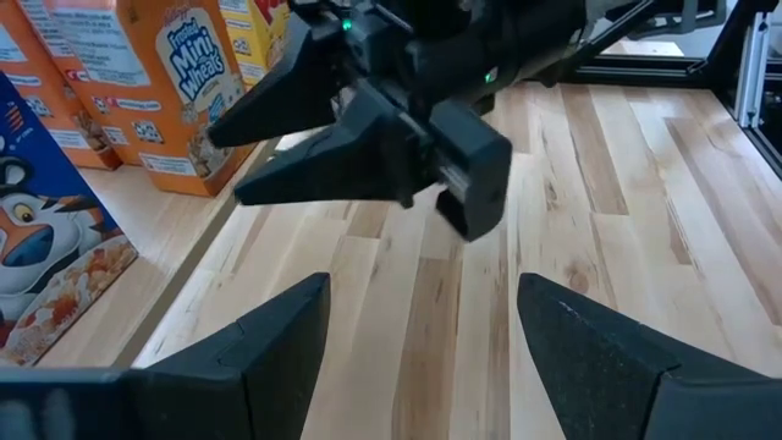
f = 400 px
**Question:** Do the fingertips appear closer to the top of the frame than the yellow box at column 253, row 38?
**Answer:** No.

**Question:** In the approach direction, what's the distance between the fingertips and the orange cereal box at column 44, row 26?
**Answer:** About 143 mm, forward only.

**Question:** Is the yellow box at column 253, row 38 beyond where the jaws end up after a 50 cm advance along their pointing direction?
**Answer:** No

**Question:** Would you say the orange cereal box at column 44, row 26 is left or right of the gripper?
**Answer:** Left, that's it.

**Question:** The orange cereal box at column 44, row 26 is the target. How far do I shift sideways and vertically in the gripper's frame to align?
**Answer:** It's 203 mm left and 84 mm up.

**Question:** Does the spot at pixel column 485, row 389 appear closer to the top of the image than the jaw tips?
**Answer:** No.

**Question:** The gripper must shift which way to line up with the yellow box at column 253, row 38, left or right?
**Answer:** Confirmed: left.

